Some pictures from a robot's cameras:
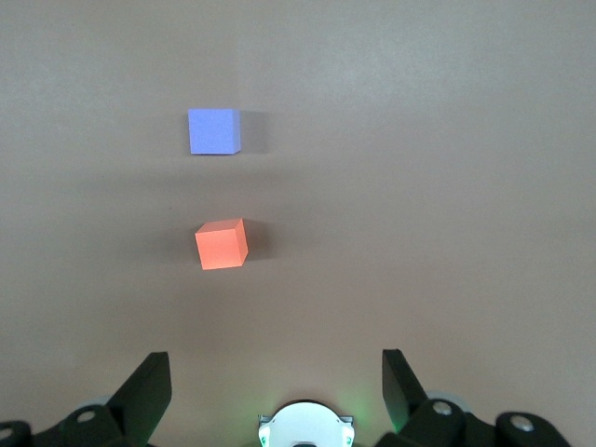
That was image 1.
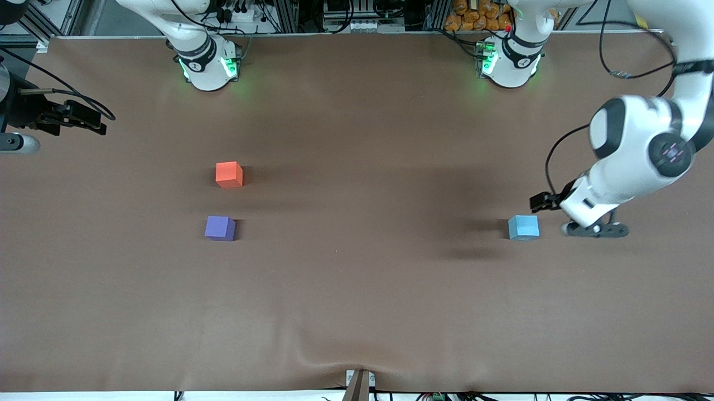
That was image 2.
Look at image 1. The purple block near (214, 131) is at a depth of 50.4 cm.
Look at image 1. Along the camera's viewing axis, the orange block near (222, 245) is 55.8 cm out.
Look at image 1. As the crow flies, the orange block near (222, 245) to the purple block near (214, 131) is 17.1 cm.
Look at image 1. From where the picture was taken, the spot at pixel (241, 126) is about 55.8 cm away.
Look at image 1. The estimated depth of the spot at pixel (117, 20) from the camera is 51.6 cm.
